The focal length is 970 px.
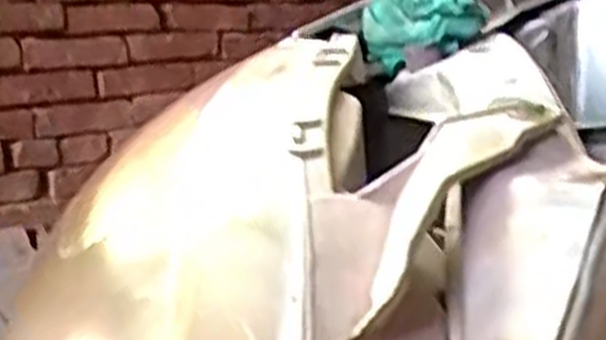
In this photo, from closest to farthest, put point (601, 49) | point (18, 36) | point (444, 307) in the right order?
point (444, 307), point (601, 49), point (18, 36)

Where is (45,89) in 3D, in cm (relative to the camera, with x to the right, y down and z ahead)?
(-51.9, -16.3, 193.3)

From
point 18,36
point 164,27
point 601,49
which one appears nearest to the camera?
point 601,49

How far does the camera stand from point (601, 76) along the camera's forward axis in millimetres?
737

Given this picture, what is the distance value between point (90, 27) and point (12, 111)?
23.7 cm

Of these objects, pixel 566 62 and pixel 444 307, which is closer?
pixel 444 307

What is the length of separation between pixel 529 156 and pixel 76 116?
67.87 inches

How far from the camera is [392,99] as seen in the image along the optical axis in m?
0.572

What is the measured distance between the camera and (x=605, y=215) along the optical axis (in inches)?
11.96

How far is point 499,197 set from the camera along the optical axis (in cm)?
33.0

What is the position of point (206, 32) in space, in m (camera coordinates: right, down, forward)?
(-0.210, -0.299, 2.108)

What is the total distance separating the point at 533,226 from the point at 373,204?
58 mm

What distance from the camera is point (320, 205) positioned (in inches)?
12.95

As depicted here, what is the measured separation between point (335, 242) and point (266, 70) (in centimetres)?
19.0

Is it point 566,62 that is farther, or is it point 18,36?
point 18,36

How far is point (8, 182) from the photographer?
1.898m

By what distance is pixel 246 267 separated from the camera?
0.310m

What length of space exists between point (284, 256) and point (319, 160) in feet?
0.180

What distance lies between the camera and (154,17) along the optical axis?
204.8 centimetres

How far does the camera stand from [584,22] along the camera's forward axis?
74.7 cm

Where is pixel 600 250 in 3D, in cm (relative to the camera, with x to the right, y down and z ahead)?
(9.1, 2.5, 30.0)

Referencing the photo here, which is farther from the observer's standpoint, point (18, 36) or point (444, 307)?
point (18, 36)

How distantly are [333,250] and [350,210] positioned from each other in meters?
0.025
